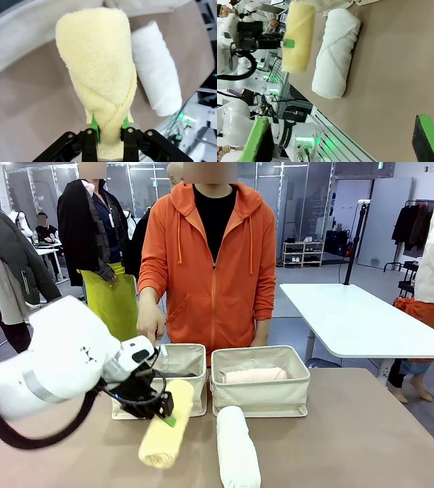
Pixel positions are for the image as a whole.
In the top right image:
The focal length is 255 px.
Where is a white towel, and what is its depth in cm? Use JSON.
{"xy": [337, 55], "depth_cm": 59.2}
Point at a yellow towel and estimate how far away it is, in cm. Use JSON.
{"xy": [297, 37], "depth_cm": 72.8}
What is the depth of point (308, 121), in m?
1.197
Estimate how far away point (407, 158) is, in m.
0.360
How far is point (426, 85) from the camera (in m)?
0.373
